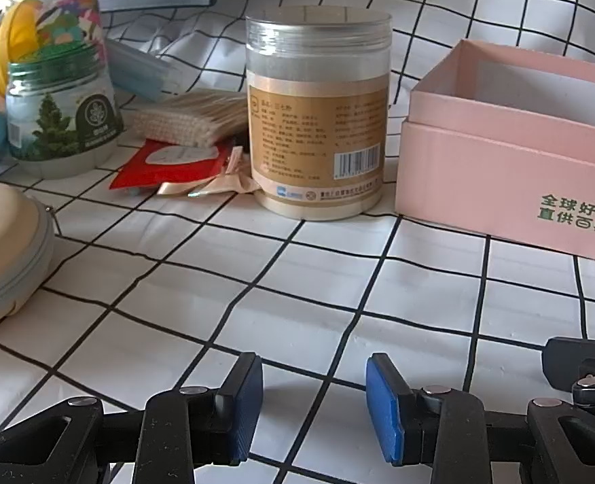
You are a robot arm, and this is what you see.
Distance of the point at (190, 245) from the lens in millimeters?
244 millimeters

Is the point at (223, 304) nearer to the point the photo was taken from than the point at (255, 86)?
Yes

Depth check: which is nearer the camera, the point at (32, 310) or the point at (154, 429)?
The point at (154, 429)

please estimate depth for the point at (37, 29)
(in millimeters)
341 millimeters

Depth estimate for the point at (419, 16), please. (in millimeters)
421 millimeters

